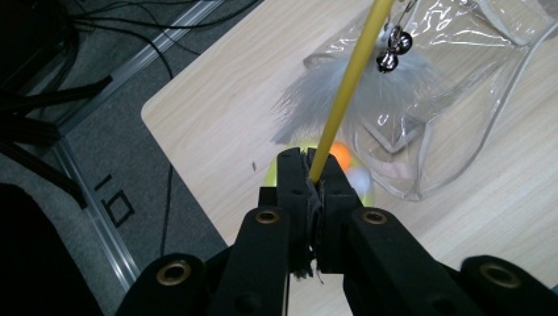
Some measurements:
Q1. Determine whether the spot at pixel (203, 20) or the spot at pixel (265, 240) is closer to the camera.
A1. The spot at pixel (265, 240).

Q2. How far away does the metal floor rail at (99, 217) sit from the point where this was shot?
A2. About 3.9 feet.

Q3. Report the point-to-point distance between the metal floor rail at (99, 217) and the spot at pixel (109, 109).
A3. About 1.5 feet.

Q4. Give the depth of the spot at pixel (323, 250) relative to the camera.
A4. About 0.3 feet.

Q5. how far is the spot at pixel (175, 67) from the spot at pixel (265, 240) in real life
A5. About 4.3 feet.

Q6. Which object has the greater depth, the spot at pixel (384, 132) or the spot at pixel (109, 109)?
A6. The spot at pixel (109, 109).

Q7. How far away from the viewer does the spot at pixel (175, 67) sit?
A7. About 4.0 feet.

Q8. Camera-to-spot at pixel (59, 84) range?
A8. About 4.4 feet.

